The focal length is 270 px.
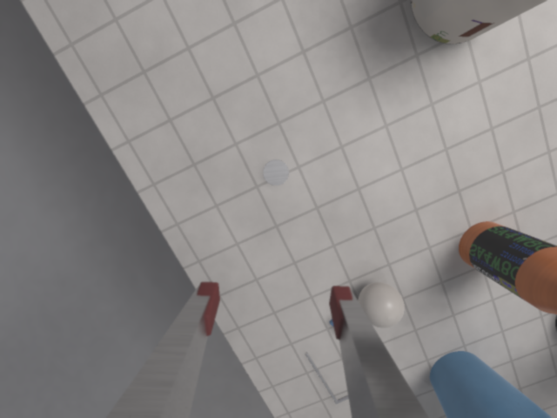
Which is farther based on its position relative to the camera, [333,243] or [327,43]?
[333,243]

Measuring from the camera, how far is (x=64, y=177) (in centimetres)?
64.3

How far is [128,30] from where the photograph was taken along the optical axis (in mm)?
212

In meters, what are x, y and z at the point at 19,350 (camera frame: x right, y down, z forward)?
(-0.394, 0.215, 0.415)

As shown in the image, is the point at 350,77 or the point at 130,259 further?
the point at 130,259

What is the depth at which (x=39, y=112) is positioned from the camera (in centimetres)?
65.5

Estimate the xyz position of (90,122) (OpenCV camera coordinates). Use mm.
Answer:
(-572, -263, 827)

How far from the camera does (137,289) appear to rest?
71.1cm

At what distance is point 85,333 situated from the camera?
0.526 m

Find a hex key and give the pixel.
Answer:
[325,382]

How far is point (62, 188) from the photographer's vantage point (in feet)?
2.039

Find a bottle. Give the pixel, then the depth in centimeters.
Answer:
(513, 262), 20.1 centimeters

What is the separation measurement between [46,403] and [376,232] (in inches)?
21.67

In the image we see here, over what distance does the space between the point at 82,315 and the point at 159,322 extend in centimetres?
23.1

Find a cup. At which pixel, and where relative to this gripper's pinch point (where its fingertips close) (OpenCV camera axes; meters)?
(478, 390), offset (0.178, 0.125, 0.126)

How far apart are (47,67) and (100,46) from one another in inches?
30.62

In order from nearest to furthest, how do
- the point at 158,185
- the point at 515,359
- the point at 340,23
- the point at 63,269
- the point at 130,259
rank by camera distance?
the point at 340,23 → the point at 158,185 → the point at 515,359 → the point at 63,269 → the point at 130,259

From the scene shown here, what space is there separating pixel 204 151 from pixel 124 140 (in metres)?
0.069

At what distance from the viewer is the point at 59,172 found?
0.634 meters

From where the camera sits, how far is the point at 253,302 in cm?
27.2
